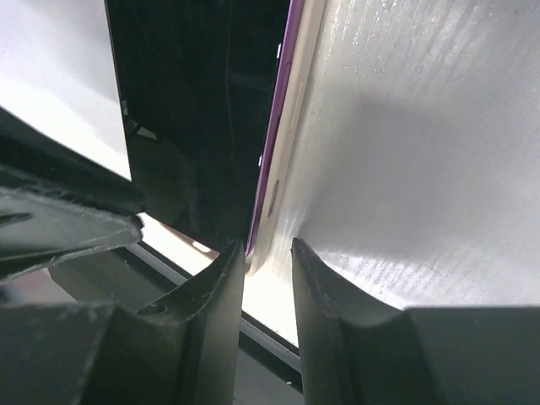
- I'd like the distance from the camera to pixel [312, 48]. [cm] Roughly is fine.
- 11 centimetres
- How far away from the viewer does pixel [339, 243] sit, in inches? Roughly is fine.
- 5 inches
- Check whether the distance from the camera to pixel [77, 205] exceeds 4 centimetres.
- yes
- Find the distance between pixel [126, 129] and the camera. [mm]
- 149 millimetres
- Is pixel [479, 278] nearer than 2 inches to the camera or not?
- no
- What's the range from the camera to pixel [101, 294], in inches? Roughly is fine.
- 12 inches
